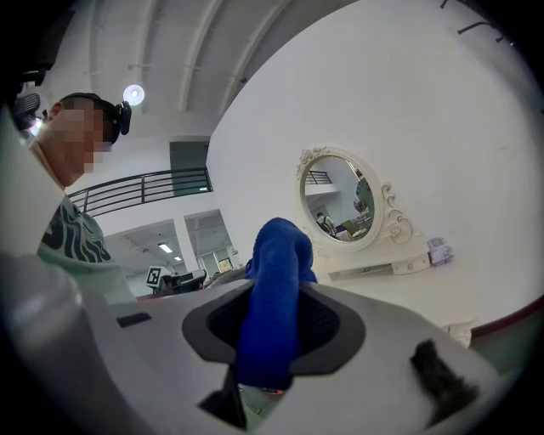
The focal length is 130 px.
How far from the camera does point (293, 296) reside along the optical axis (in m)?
0.078

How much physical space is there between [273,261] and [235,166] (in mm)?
1834

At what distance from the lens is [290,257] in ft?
0.304

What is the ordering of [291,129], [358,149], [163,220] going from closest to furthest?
[358,149] < [291,129] < [163,220]

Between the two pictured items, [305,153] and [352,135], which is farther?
[305,153]

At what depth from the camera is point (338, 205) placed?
75.1 cm

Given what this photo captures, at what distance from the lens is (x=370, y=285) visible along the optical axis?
490 mm

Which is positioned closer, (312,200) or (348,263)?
(348,263)

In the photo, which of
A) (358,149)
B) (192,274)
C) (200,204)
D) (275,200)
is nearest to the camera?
(192,274)

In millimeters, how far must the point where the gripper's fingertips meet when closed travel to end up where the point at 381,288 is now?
634

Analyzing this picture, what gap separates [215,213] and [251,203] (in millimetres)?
1741

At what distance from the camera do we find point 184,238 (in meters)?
2.154

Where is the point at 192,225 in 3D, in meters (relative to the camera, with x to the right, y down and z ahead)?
(-2.113, 0.206, 3.001)

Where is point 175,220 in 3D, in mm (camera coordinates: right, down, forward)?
(-1956, 56, 2183)

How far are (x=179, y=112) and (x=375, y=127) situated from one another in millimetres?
5519

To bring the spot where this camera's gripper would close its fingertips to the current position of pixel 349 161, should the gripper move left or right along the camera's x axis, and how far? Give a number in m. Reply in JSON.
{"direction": "right", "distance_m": 0.416}

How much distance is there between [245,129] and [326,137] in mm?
1077

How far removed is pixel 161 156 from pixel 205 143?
1525mm

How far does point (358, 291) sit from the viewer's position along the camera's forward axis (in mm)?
502

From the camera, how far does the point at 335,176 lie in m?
0.723

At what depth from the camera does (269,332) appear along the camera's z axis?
6.2 centimetres

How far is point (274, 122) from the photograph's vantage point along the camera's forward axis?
3.117 feet

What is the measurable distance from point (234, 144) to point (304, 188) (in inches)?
50.75

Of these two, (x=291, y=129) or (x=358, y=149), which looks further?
(x=291, y=129)

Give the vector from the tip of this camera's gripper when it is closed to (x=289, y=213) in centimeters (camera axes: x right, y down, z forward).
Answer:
(14.1, -8.7, 97.6)

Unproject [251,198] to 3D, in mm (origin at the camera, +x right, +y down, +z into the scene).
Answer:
(-272, -233, 1516)

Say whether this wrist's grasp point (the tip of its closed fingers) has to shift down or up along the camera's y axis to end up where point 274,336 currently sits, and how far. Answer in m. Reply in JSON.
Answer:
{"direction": "down", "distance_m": 0.019}
